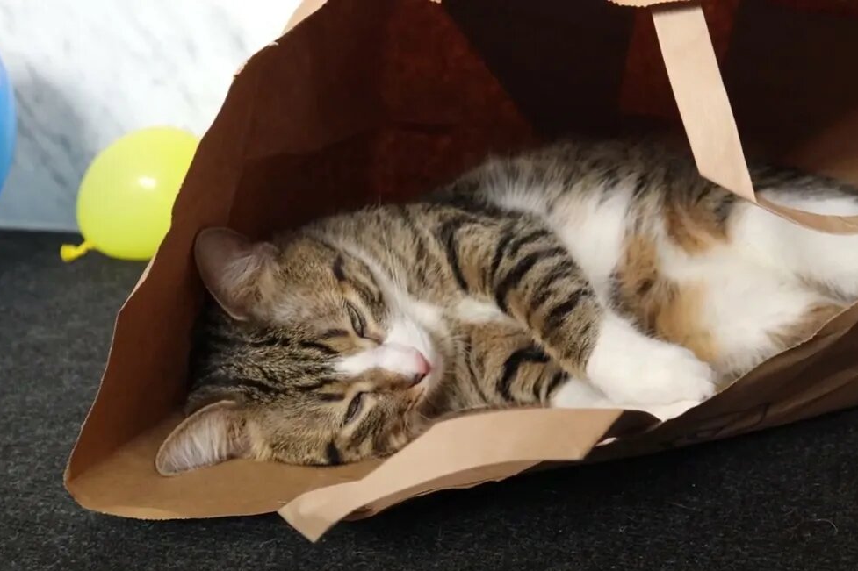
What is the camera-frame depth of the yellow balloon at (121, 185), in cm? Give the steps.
Edges: (160, 126), (114, 258)
True span across the view: about 9.4 cm
Apparent span = sqrt((160 - 114)^2 + (258 - 126)^2) = 140 px
Focal length: about 1030 px
Depth = focal length * true span / apparent span = 1030 * 9.4 / 140 = 69.2 cm
